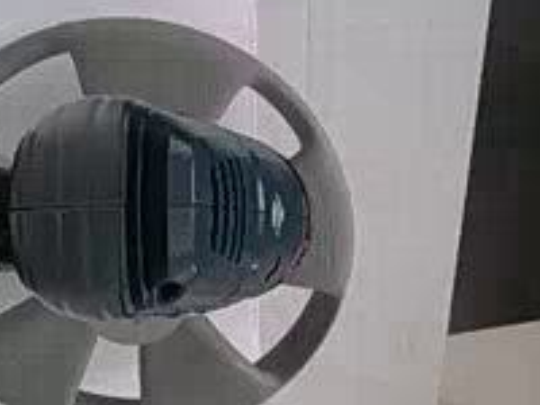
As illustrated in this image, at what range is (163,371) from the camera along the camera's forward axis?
394 millimetres

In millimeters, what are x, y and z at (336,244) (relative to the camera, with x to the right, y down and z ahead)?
(42, 27, 377)

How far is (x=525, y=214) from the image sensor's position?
1358 millimetres

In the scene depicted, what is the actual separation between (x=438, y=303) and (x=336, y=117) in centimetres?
51.3

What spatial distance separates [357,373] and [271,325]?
26.3 cm

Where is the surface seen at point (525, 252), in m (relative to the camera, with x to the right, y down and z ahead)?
(0.593, 0.118, 1.403)

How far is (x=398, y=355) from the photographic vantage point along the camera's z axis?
134.2 centimetres

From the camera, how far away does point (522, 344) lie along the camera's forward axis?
152.4 centimetres

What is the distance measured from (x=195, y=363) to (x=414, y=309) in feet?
3.27

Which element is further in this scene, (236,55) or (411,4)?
(411,4)

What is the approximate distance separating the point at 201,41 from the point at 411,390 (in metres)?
1.25

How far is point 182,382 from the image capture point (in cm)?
39.7

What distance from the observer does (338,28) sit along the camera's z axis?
1.04 m

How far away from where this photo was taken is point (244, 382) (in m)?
0.40

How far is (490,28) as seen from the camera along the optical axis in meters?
1.16

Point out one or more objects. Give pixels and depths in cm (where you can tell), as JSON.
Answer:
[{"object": "wheel", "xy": [195, 382], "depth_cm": 39.7}, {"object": "drill", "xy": [195, 214]}]

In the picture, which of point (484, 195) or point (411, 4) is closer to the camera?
point (411, 4)

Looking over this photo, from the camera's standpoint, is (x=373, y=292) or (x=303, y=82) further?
(x=373, y=292)
